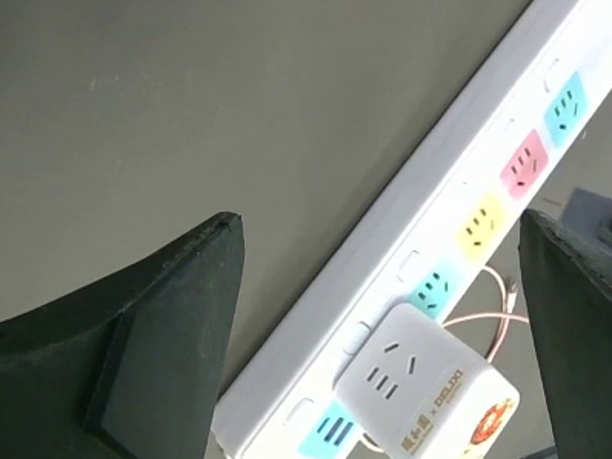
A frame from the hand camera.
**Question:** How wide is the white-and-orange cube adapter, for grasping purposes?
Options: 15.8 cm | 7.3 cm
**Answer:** 7.3 cm

